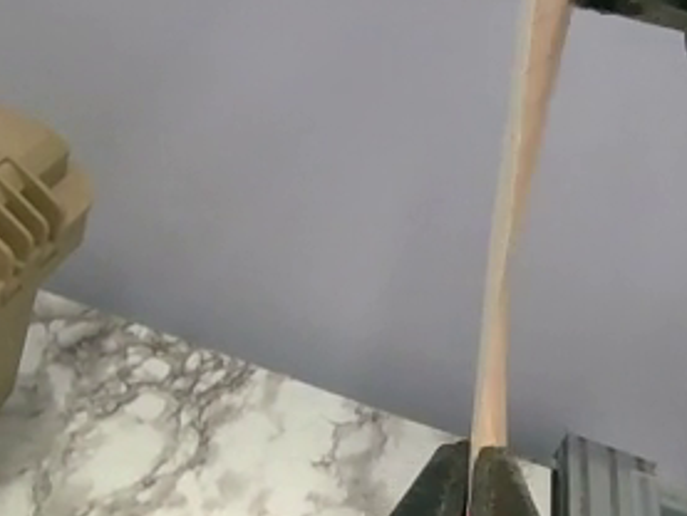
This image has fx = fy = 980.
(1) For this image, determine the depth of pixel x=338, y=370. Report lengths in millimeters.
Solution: 868 mm
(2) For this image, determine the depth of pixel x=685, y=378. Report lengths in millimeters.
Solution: 809 mm
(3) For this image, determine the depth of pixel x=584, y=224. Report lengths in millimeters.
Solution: 752 mm
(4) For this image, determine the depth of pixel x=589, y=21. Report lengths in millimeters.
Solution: 670 mm
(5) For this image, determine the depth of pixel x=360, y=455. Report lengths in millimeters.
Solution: 782 mm
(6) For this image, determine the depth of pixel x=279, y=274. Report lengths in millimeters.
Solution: 827 mm
